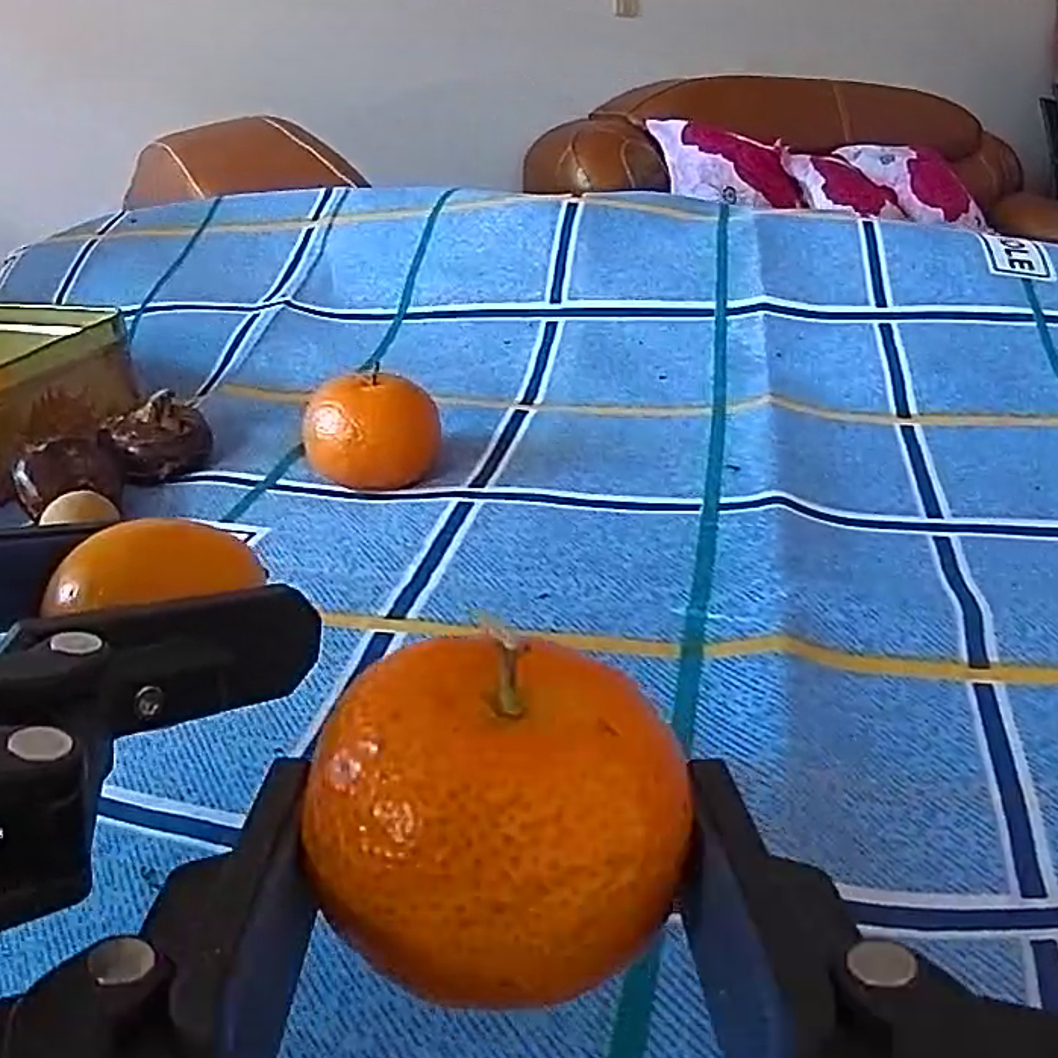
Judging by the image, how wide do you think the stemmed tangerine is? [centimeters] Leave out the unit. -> 4
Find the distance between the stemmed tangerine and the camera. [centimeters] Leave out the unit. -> 9
